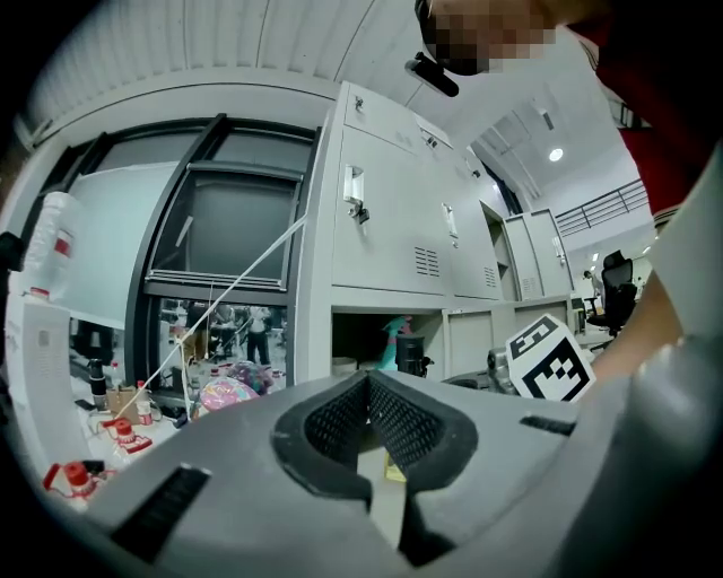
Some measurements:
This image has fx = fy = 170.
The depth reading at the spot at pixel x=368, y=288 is 28.5 cm.
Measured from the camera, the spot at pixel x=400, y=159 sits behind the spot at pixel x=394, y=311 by 9.6 cm.
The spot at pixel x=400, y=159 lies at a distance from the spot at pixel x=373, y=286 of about 38.7 cm.
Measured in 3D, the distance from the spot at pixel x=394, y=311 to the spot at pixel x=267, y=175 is 125.3 cm.
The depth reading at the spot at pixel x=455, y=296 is 37.9 cm.
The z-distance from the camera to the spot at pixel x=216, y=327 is 81.5 cm.
